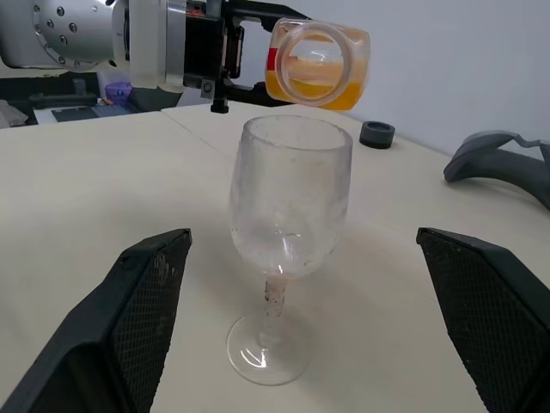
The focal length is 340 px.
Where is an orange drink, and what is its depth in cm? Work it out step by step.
Pixel: (320, 87)
Edge pixels: (311, 105), (324, 23)
Size in the image = √((324 − 311)² + (105 − 23)²) = 83 px
Physical size ≈ 4.2 cm
Distance = focal length × physical size / size in the image = 340 × 4.2 / 83 = 17.2 cm
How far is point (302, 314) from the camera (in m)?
0.300
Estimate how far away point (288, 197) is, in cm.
17.4
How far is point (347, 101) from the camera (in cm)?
19.4
